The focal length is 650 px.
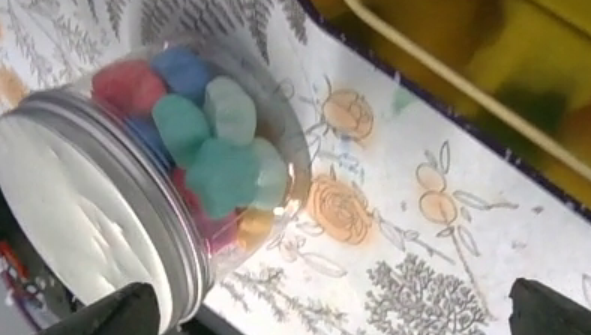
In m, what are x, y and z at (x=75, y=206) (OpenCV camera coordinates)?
(-0.065, 0.012, 0.197)

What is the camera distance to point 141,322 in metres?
0.136

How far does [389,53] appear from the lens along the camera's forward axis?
11.0 cm

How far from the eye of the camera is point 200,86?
0.670 ft

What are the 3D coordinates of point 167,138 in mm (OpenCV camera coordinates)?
(-37, -8, 191)

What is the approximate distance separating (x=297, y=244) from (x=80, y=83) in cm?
9.8

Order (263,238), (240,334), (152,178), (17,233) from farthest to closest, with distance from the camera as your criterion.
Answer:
1. (17,233)
2. (240,334)
3. (263,238)
4. (152,178)

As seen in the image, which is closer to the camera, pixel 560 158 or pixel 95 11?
pixel 560 158

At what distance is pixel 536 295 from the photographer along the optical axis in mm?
126

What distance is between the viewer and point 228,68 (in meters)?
0.222

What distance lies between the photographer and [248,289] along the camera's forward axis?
0.960ft

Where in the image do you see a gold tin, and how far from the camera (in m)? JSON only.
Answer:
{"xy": [534, 71], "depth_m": 0.115}

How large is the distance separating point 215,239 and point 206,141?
0.097ft

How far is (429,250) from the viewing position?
0.203 meters

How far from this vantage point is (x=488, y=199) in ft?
0.583

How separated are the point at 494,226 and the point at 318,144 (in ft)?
0.209

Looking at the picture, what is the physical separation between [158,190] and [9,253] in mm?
348

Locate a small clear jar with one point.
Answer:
(144, 184)

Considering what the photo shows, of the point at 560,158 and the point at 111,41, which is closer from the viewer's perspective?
the point at 560,158
